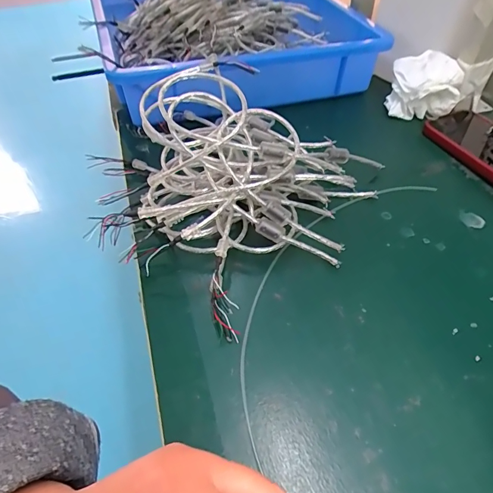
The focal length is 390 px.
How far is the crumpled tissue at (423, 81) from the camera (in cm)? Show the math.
Endpoints: (386, 97), (459, 97)
Actual size ≈ 9.8 cm
Size in pixels = 459 - 386 = 73 px
Depth = focal length · actual size / size in pixels = 390 · 9.8 / 73 = 52.4 cm
